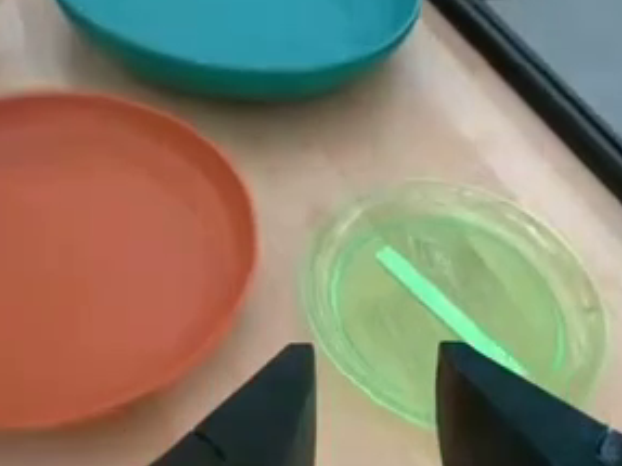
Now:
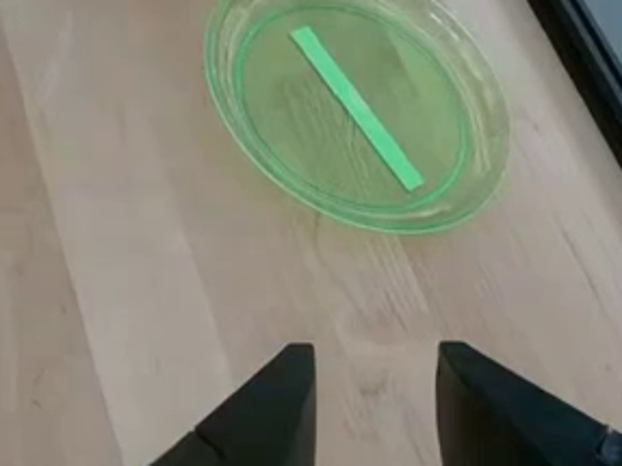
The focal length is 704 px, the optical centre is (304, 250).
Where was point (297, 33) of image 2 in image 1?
[381, 254]
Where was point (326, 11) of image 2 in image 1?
[404, 228]
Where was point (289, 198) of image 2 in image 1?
[403, 417]
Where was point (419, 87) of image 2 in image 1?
[504, 281]
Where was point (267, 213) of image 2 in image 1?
[385, 436]
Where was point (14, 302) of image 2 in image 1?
out of view
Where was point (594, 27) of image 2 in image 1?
out of view
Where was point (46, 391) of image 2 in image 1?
out of view
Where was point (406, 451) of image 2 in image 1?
out of view
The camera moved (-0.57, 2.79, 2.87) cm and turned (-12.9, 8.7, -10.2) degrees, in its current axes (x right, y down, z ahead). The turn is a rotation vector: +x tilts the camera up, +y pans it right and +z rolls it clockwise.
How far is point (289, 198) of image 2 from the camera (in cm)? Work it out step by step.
Match in image 1: (403, 417)
Lens distortion: small
With the camera's turn undone = (403, 417) rotated by (12.9, -8.7, 10.2) degrees = (278, 260)
Parallax in y = 260 - 198 = 62 px
Pixels from centre = 260 - 250 = 10 px
Depth = (focal length * move down - pixels from centre * move ahead) / parallax = (704 * 2.79 - 10 * 2.87) / 62 = (1964.16 - 28.7) / 62 = 1935.46 / 62 = 31.2 cm
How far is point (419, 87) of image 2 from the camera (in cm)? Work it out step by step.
Match in image 1: (504, 281)
Lens distortion: small
With the camera's turn undone = (504, 281) rotated by (12.9, -8.7, 10.2) degrees = (400, 148)
Parallax in y = 148 - 87 = 61 px
Pixels from centre = 148 - 250 = -102 px
Depth = (focal length * move down - pixels from centre * move ahead) / parallax = (704 * 2.79 - (-102) * 2.87) / 61 = (1964.16 - (-292.74)) / 61 = 2256.9 / 61 = 37.0 cm
